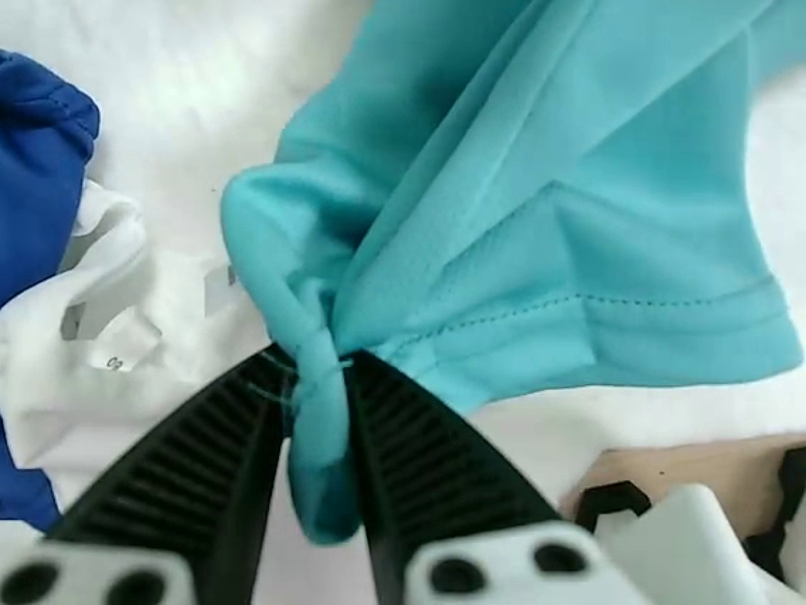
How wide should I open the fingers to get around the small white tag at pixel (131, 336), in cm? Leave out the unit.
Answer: 1.7
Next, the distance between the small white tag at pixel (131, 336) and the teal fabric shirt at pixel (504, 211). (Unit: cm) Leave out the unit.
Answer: 10.3
